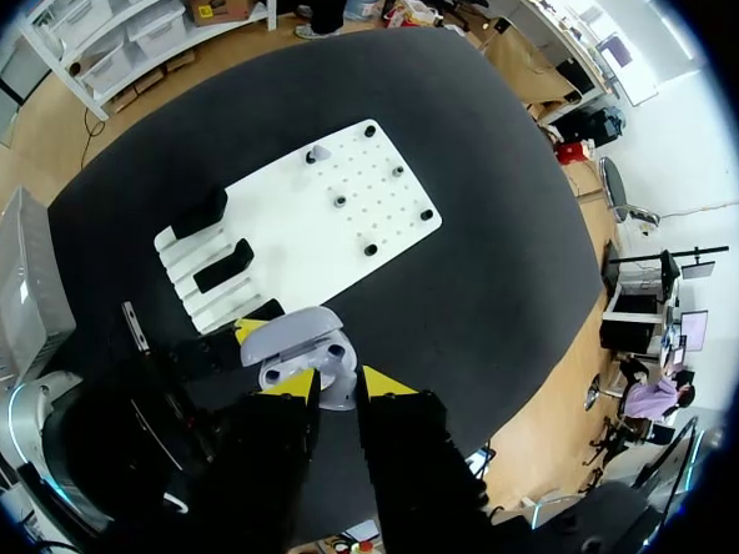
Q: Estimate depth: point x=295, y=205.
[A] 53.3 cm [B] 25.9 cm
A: B
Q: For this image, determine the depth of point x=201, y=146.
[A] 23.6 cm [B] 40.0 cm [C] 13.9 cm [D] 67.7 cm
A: A
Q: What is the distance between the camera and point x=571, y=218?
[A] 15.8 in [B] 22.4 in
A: A
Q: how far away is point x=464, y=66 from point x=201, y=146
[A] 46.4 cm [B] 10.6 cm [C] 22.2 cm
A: A
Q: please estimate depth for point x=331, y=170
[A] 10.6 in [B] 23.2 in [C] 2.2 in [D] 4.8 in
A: A
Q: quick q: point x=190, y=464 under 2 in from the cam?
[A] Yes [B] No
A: B
